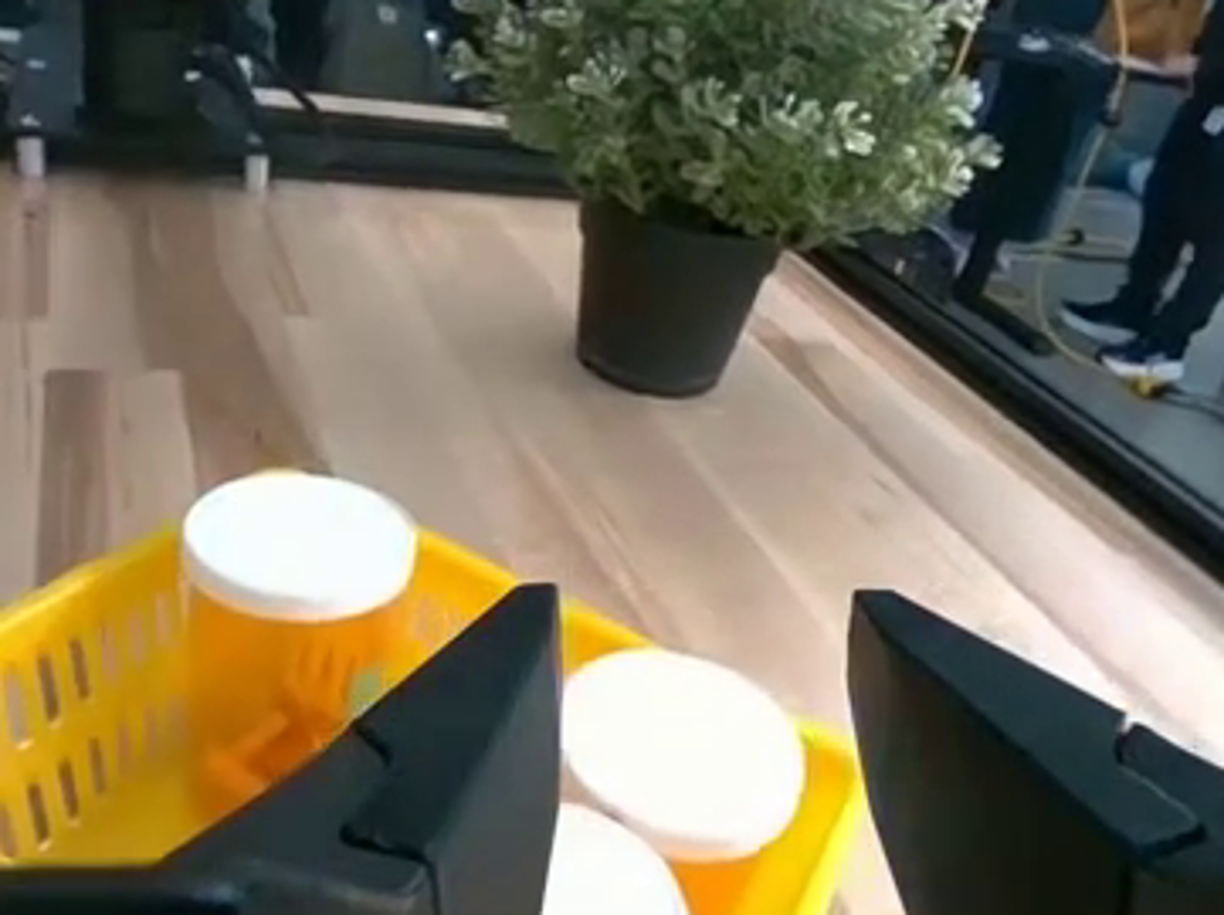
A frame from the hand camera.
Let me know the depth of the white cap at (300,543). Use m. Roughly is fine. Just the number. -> 0.22
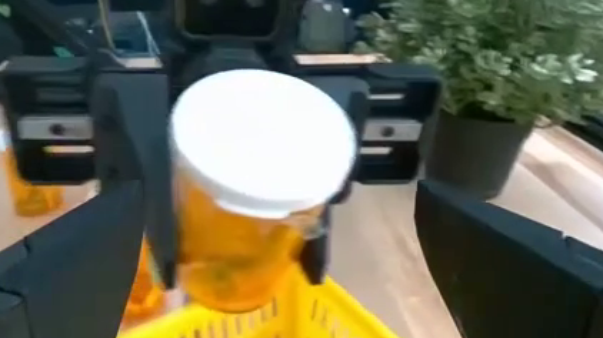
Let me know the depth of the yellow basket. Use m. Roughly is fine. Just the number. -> 0.22
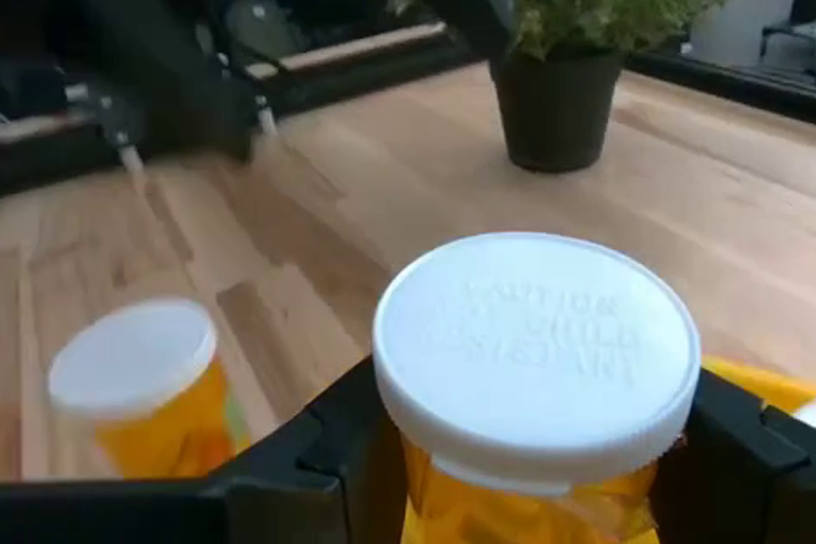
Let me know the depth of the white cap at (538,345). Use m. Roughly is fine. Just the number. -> 0.07
